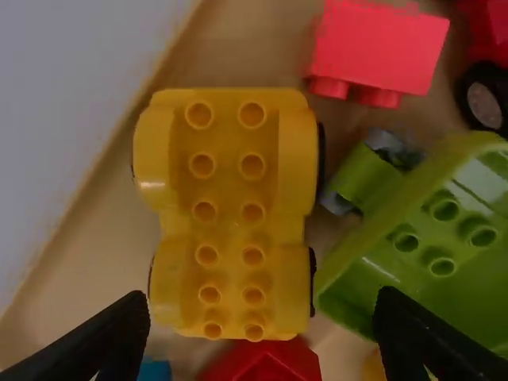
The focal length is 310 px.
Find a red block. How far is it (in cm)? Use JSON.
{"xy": [270, 363], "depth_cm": 13.0}
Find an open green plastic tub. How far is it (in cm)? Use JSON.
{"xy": [456, 273], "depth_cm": 9.9}
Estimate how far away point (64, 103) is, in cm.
12.4
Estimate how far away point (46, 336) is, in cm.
16.0
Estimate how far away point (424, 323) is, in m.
0.069
